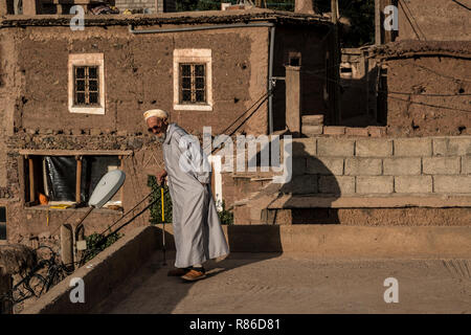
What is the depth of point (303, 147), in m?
11.359
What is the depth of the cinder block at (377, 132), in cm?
1650.0
